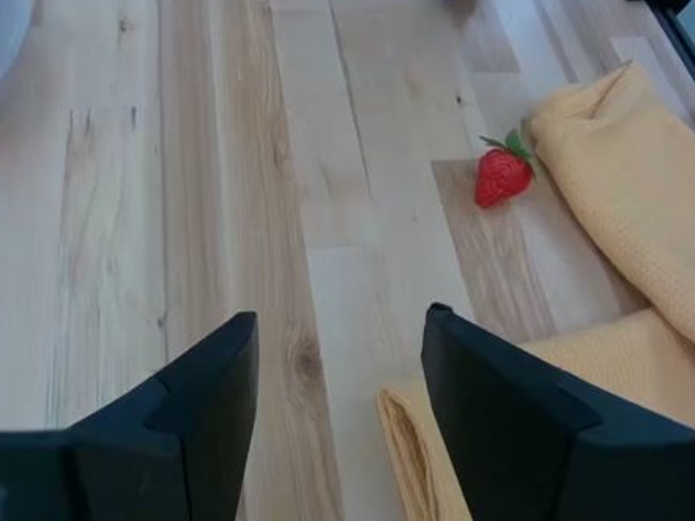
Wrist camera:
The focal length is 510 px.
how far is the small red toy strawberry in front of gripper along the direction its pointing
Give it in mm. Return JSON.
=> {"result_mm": 196}
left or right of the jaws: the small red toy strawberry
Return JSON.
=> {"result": "right"}
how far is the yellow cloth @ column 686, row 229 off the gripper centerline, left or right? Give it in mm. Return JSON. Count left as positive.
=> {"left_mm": -223}
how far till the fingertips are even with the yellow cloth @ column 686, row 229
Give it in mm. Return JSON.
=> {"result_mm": 188}
